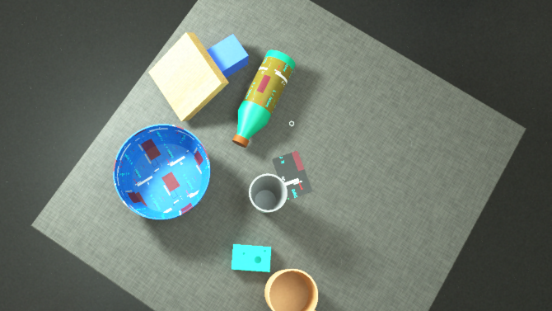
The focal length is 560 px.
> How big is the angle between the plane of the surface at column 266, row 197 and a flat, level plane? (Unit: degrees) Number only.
0
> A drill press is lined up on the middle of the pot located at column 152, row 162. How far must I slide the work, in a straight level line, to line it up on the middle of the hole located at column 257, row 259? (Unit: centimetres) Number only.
23.5
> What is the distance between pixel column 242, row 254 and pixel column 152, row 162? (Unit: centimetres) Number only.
24.9
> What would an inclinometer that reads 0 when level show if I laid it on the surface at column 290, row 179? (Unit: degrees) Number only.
0
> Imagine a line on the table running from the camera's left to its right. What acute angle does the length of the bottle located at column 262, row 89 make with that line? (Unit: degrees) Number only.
65
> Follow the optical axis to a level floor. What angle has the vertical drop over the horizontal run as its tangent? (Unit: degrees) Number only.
78
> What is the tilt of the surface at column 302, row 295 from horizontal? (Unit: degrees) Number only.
1
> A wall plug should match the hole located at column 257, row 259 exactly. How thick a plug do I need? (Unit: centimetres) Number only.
1.4
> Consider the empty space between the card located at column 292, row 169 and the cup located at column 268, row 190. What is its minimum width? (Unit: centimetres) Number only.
1.6
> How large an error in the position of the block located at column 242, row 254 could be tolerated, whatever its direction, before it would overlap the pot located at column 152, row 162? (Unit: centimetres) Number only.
10.0
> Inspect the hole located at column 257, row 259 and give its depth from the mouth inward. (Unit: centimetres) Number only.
1.3
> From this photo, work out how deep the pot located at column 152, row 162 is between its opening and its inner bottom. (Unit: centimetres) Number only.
7.4
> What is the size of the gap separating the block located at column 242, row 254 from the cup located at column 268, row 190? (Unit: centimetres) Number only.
6.2
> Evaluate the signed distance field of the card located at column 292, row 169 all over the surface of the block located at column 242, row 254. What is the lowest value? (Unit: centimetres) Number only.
9.6
